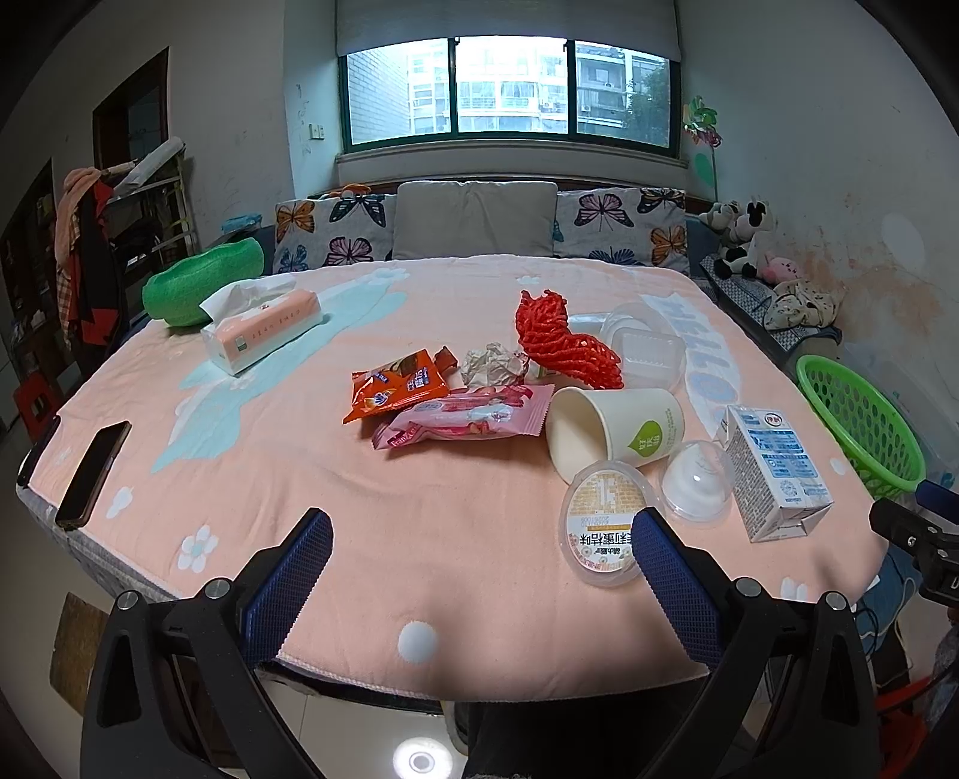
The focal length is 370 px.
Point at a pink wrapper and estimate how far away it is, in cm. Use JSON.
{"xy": [462, 417], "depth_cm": 23.8}
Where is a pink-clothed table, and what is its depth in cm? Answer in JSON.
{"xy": [300, 480], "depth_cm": 25.7}
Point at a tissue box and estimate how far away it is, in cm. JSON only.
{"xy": [264, 330], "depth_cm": 40.9}
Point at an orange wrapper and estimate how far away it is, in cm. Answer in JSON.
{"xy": [399, 384], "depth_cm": 29.8}
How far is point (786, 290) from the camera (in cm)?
87.9
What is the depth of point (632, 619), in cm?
17.0
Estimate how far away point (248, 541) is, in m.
0.211
